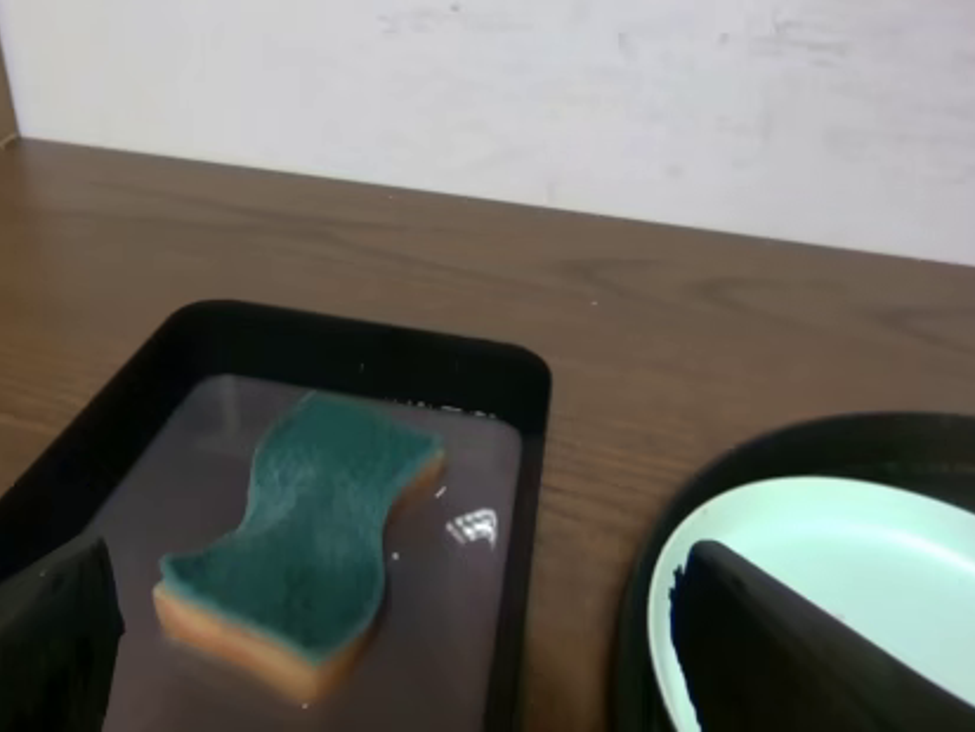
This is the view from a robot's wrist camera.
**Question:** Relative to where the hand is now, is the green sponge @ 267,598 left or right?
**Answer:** Left

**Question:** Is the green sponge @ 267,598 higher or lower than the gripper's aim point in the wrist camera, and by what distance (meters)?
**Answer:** Down by 0.124m

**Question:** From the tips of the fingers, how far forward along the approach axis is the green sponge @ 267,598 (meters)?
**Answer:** 0.113m

